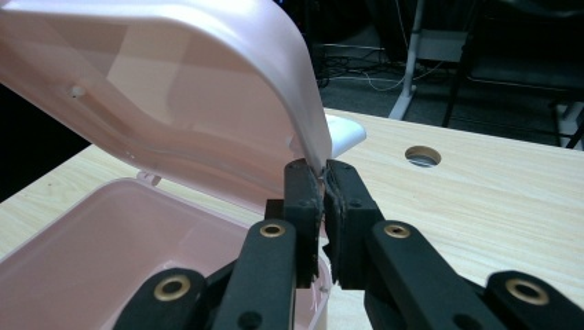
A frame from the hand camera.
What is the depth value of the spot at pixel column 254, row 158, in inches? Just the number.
8
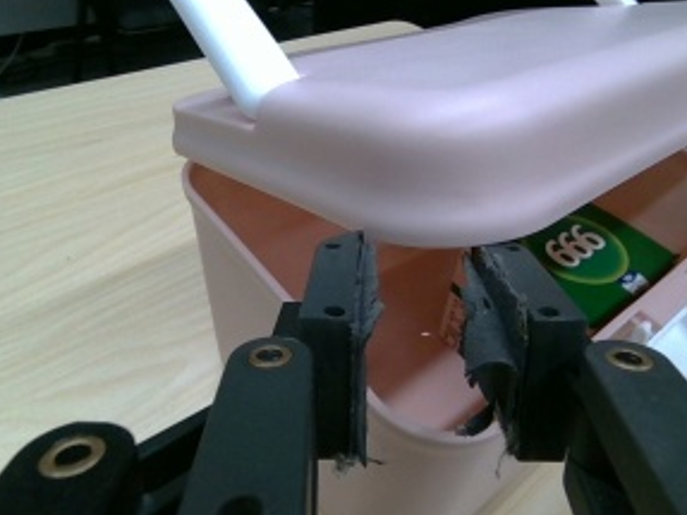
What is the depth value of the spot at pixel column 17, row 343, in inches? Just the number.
11
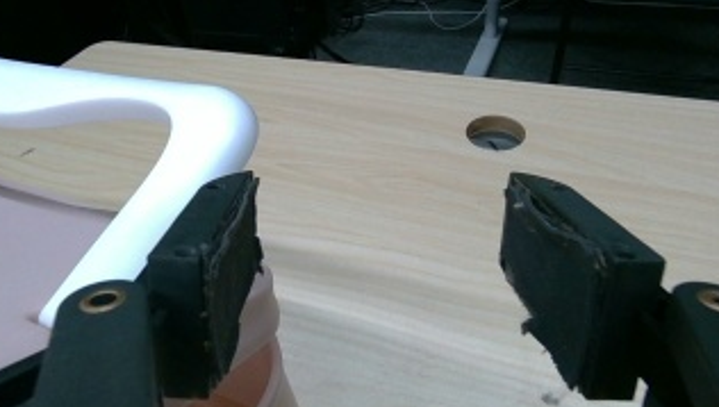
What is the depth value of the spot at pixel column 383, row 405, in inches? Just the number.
11
